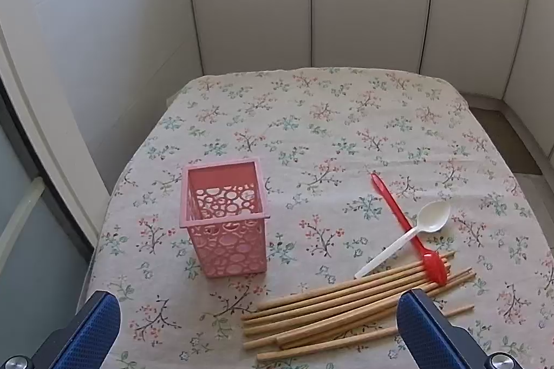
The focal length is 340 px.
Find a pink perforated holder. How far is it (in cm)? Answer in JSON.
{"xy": [220, 241], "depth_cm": 30.6}
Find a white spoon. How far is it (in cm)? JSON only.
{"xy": [434, 213], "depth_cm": 38.9}
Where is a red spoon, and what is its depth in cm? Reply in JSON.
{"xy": [434, 267], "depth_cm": 32.7}
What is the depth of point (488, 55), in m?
0.949
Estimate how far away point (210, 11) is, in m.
1.004
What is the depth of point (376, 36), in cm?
99.5
